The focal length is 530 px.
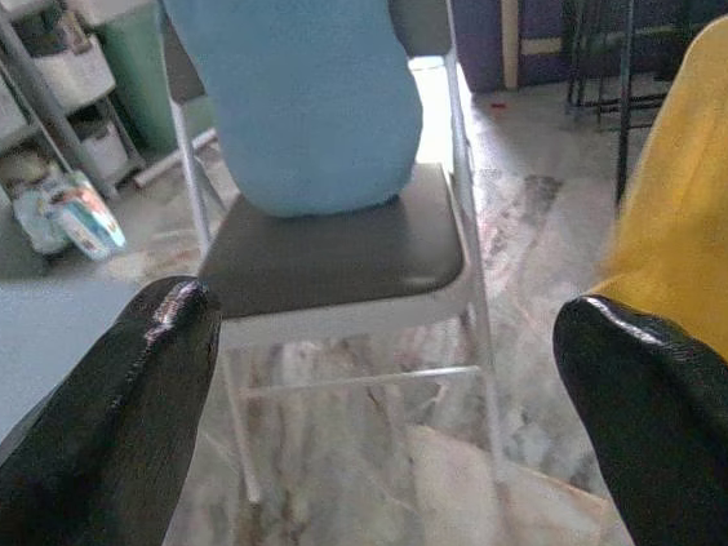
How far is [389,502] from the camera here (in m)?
0.822

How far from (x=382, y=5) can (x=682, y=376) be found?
2.213 ft

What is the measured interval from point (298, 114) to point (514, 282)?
66.9cm

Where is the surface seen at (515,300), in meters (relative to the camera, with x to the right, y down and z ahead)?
(0.320, 0.057, 1.108)

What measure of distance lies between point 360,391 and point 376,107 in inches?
21.30

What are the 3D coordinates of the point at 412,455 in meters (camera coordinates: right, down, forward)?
(0.081, 0.306, 0.876)

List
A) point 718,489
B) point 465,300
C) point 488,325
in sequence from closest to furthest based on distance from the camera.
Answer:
point 718,489 < point 465,300 < point 488,325

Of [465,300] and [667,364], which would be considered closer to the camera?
[667,364]

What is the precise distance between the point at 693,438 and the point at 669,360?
0.011 meters

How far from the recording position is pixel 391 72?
66.2cm

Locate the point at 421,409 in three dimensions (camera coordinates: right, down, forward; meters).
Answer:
(0.103, 0.245, 0.937)

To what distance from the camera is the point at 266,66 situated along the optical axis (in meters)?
0.655

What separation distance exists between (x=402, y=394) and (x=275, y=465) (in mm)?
259

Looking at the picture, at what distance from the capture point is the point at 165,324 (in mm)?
79

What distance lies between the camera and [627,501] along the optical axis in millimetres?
81

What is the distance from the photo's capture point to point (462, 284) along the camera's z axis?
23.18 inches

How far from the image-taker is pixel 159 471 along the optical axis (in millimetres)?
73

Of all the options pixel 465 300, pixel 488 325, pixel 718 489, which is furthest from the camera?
pixel 488 325

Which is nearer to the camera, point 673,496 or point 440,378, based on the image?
point 673,496

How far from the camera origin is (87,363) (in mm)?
70

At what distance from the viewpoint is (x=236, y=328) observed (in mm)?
598

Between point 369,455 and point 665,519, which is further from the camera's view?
point 369,455
